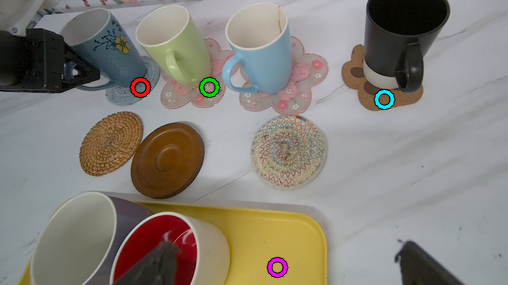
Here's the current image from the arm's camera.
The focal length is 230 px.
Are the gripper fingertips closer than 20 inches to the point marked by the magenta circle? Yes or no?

yes

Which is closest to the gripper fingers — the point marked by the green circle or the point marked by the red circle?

the point marked by the green circle

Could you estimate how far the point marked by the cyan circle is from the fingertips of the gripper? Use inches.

approx. 11.3 inches

